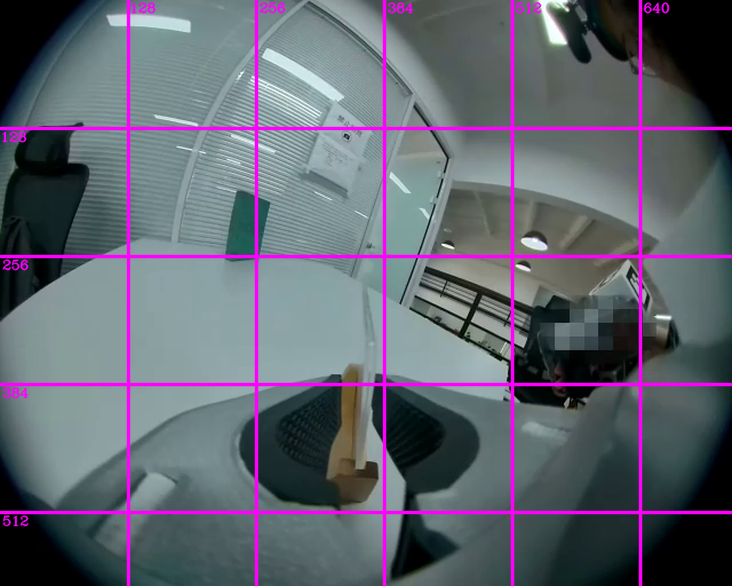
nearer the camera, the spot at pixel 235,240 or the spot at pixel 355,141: spot at pixel 235,240
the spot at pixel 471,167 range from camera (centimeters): 165.7
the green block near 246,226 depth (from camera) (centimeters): 56.1
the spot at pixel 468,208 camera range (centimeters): 424.3
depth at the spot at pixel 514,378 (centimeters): 103.3
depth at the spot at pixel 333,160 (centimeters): 88.1
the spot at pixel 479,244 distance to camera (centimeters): 496.8
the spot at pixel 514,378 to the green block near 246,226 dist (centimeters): 194.7
